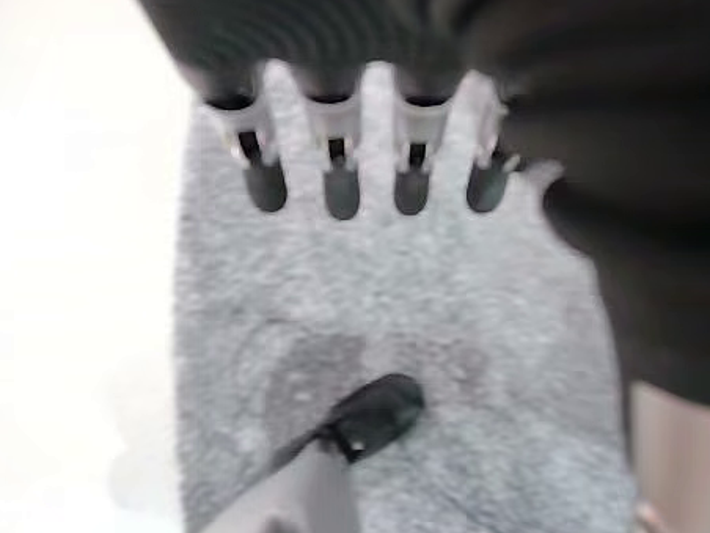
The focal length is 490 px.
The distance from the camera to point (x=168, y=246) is 24.8 in.
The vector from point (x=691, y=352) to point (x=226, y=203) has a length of 24.5 in.
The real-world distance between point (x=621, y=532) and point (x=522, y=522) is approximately 4.6 in.
